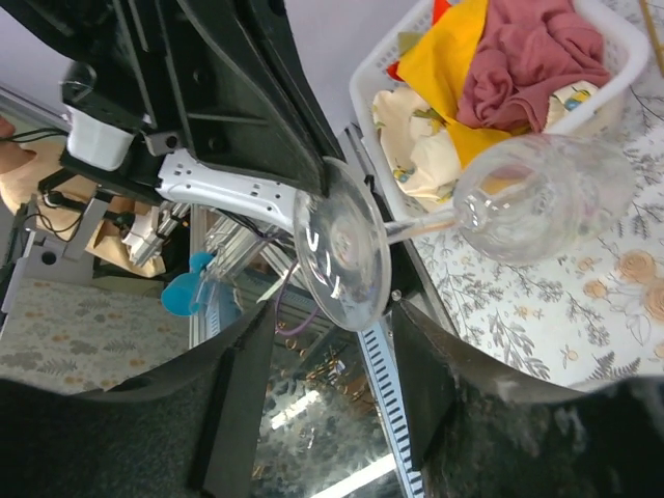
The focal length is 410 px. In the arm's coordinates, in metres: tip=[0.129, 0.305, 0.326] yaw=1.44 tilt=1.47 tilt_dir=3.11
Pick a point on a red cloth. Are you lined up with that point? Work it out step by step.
Red cloth: at (537, 47)
Going straight down, the gripper lands at: (350, 311)
Offset right in the image ≈ 0.077 m
Offset up in the image ≈ 0.313 m
Image right, in the arm's axes = (cos(yaw), sin(yaw)) = (cos(1.44), sin(1.44)) = (0.130, 0.991)
Image up, in the arm's axes = (-sin(yaw), cos(yaw)) = (-0.991, 0.130)
Move = offset right × image right + offset up × image up = 0.077 × (0.130, 0.991) + 0.313 × (-0.991, 0.130) = (-0.300, 0.117) m
Goal = tip + move = (0.129, 0.305) + (-0.300, 0.117) = (-0.171, 0.422) m
Distance to move = √((-0.300)² + 0.117²) = 0.322 m
Lined up (within 0.02 m)? 0.322 ≥ 0.02, so no
